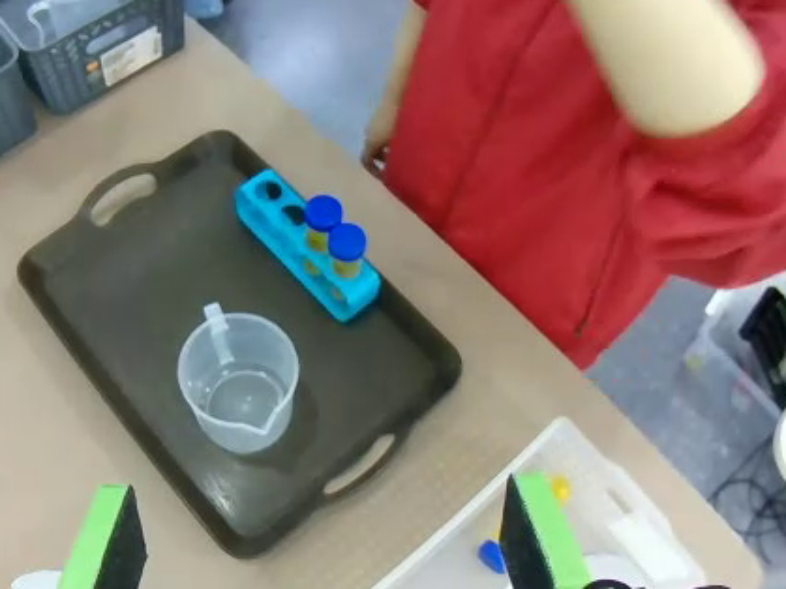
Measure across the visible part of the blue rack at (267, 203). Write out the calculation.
Actual span ≈ 17.5 cm
Edges: (244, 183), (366, 305)
Span in the image = √((366 - 244)² + (305 - 183)²) = 173 px
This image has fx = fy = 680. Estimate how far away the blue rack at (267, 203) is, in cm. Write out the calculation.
Distance = focal length × actual span / span in the image = 680 × 17.5 / 173 = 68.8 cm
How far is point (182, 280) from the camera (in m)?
0.691
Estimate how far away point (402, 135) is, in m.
0.751
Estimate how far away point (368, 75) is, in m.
2.051
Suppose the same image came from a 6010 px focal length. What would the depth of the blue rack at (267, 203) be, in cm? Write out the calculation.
Distance = focal length × actual span / span in the image = 6010 × 17.5 / 173 = 607.9 cm
